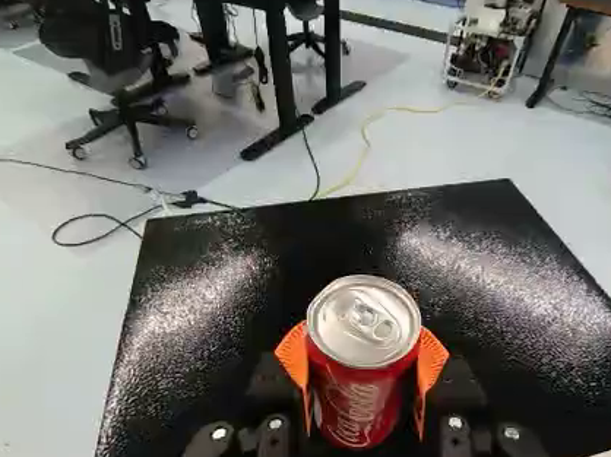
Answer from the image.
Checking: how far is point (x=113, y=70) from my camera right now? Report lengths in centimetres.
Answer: About 182 cm
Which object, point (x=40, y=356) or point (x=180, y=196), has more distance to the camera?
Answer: Point (x=180, y=196)
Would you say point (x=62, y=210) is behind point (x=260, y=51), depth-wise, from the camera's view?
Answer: No
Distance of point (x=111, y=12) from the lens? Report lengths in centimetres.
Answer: About 158 cm
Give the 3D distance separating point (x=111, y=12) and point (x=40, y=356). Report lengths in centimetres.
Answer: About 129 cm
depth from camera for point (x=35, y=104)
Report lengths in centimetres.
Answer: About 264 cm
